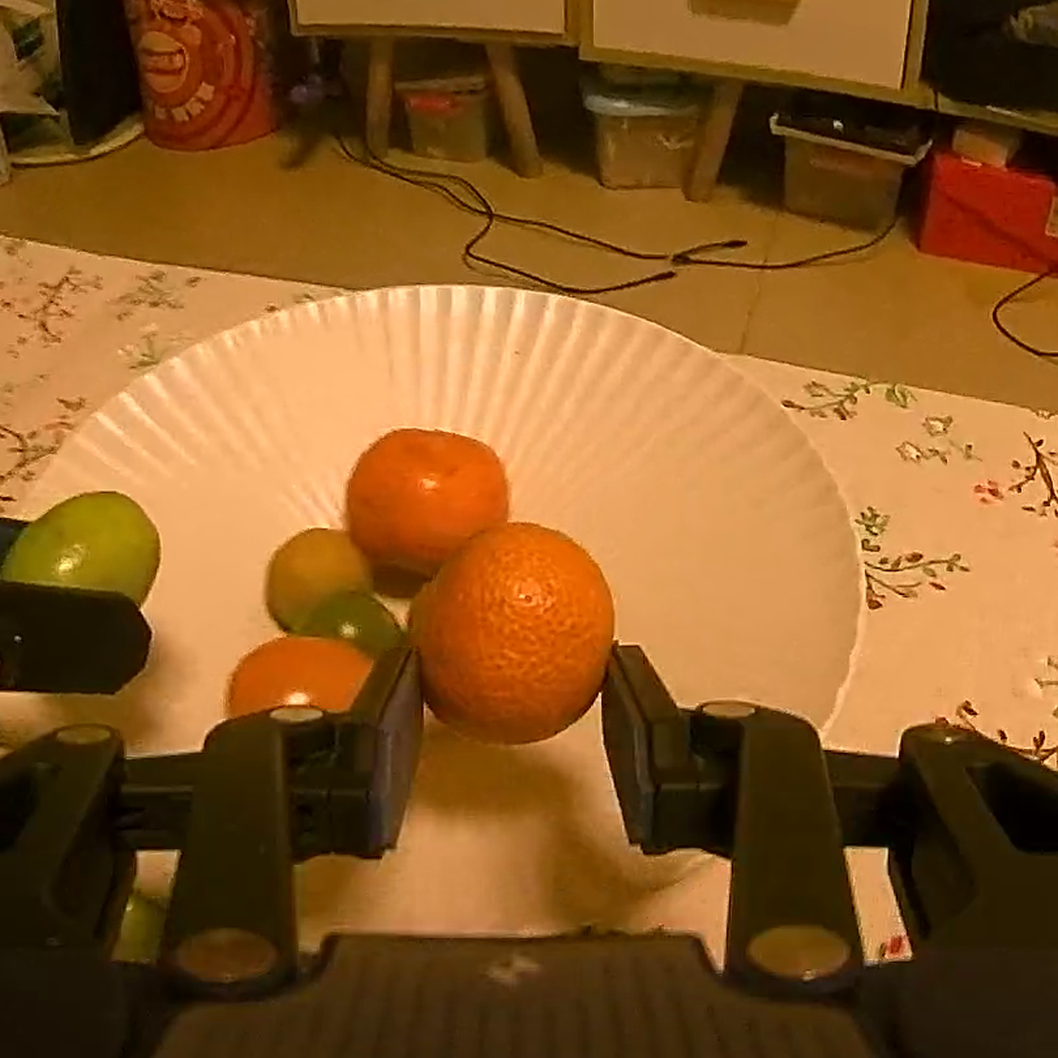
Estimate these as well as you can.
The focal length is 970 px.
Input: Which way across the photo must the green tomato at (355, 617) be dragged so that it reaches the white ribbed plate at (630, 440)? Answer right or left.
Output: right
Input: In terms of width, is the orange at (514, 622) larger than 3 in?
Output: no
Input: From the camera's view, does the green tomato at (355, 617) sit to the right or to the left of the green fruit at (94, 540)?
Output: right
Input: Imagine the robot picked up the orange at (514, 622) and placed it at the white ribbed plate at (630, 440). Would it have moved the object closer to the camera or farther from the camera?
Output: farther
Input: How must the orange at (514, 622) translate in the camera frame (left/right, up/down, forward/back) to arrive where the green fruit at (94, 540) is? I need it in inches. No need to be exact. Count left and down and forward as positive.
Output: 3, 0, 1
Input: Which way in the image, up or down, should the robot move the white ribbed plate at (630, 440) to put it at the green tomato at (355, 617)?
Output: down
